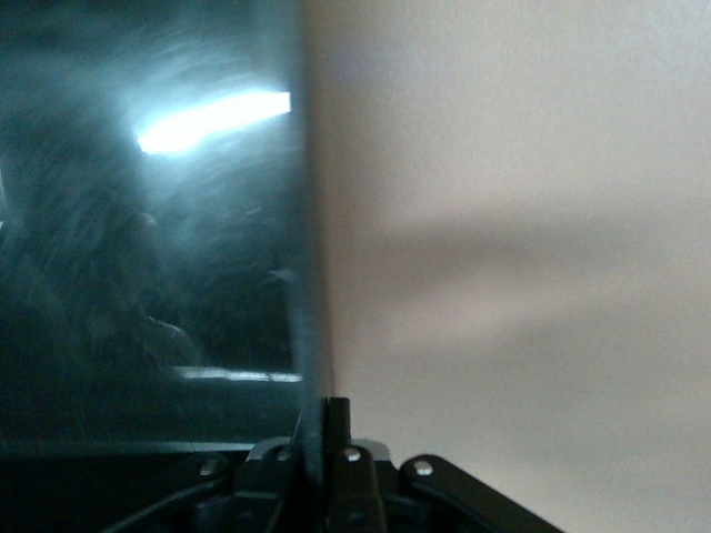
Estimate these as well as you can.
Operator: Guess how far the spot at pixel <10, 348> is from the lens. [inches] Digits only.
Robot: 8.2
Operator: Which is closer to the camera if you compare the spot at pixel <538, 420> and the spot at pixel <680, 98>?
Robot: spot at pixel <680, 98>
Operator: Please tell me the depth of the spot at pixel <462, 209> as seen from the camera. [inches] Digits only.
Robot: 7.4
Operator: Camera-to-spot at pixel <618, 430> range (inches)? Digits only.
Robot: 8.0
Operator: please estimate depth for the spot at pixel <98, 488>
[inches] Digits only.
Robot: 7.6
